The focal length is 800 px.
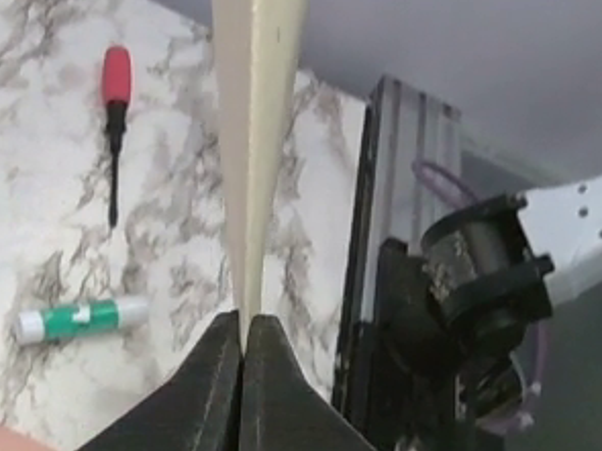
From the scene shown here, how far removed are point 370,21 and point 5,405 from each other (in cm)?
48.5

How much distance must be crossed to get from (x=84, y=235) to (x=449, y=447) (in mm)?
296

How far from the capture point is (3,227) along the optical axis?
1.696 feet

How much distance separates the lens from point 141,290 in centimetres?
53.8

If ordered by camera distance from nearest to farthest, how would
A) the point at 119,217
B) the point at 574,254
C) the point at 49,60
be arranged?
the point at 574,254
the point at 119,217
the point at 49,60

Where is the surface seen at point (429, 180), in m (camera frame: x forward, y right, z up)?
(0.747, 0.119, 0.042)

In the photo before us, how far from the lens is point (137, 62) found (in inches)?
26.22

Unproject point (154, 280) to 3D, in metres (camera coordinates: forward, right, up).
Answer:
(0.547, -0.101, -0.038)

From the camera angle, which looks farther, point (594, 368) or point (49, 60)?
point (594, 368)

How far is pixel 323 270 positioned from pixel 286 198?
6.8 centimetres

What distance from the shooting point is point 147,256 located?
0.56 metres

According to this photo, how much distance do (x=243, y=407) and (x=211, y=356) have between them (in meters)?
0.02

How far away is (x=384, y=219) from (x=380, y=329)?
121 mm

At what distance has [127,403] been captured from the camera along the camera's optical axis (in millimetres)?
487

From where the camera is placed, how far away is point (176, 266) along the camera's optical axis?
0.56m

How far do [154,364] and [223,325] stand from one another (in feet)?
1.27

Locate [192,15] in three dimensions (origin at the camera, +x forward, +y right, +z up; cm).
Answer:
(76.0, -10.3, 20.0)

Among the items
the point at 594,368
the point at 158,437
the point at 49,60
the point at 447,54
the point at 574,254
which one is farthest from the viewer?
the point at 447,54

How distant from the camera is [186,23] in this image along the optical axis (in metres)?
0.73

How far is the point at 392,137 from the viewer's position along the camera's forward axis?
0.76 meters

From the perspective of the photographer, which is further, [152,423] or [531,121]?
[531,121]

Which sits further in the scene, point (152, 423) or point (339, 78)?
point (339, 78)

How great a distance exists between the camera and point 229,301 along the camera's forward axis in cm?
56.4
